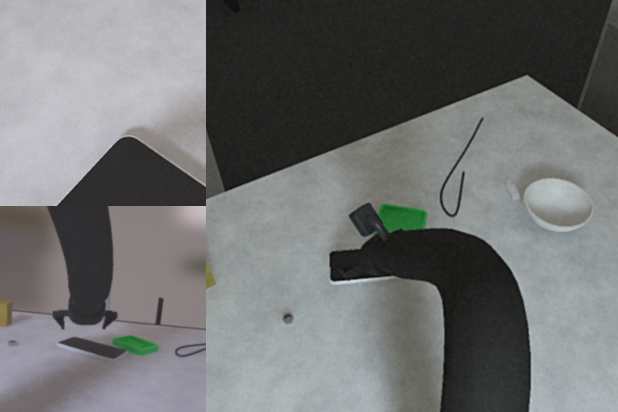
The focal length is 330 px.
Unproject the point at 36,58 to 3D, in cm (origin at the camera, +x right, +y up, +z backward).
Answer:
(-4.6, 3.1, -23.1)

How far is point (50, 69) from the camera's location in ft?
0.734

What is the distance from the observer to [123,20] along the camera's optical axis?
0.251 meters

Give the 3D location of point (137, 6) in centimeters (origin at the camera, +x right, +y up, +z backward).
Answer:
(2.8, 7.9, -26.1)

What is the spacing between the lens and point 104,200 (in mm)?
161

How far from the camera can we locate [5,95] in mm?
212

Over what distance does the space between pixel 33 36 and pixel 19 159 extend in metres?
0.098

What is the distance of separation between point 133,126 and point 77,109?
3.7cm

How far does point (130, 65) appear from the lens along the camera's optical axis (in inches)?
8.77

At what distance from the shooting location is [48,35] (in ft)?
0.800

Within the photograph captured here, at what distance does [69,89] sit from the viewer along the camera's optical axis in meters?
0.213

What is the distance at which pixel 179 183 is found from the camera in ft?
0.534

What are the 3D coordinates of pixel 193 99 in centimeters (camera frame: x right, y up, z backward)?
(5.8, 0.2, -20.3)

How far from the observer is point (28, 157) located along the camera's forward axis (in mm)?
186
